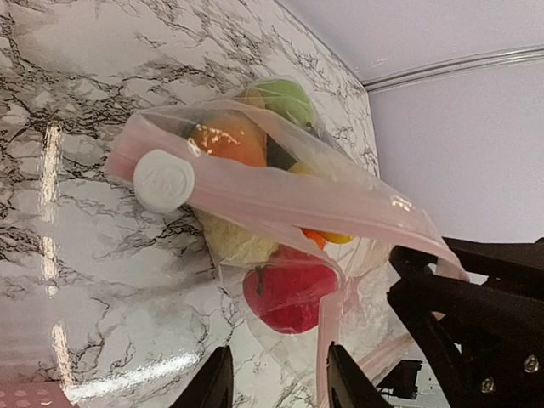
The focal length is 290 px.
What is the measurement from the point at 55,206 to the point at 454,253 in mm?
229

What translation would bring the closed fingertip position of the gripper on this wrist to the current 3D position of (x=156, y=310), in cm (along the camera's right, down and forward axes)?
(-10.0, 3.0, 11.9)

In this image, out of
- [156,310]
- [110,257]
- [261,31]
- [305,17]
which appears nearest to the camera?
[110,257]

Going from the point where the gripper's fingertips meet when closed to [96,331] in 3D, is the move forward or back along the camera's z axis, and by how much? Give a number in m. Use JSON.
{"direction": "forward", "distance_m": 0.074}

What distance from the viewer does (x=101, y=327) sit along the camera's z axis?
0.171 meters

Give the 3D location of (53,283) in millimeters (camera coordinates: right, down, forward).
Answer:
(-150, 49, 149)

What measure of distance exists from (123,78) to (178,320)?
0.703 feet

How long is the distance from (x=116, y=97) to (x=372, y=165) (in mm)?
636

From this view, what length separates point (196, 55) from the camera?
0.272 metres

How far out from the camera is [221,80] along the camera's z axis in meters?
0.299

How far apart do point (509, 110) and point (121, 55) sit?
0.856 m

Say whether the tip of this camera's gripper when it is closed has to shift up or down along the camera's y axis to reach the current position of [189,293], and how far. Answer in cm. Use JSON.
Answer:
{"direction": "down", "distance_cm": 2.2}

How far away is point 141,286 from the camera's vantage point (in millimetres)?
204

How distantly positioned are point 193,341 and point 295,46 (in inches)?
18.62

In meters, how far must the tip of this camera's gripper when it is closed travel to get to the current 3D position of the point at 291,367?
0.302

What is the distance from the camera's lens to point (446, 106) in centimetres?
67.7

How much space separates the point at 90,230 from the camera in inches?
6.95

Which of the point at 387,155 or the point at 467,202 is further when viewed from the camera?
the point at 387,155

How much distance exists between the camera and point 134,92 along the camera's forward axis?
0.212 metres

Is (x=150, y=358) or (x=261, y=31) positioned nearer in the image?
(x=150, y=358)

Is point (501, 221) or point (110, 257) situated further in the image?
point (501, 221)

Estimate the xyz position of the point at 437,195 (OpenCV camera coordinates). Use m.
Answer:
(0.433, -0.040, 0.694)

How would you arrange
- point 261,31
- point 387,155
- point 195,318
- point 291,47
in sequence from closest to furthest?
point 195,318 < point 261,31 < point 291,47 < point 387,155

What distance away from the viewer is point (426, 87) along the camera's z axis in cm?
71.0

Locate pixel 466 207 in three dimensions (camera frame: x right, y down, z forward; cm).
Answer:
(49.9, -0.6, 64.5)

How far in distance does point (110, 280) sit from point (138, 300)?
0.028m

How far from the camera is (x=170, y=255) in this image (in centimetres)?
23.1
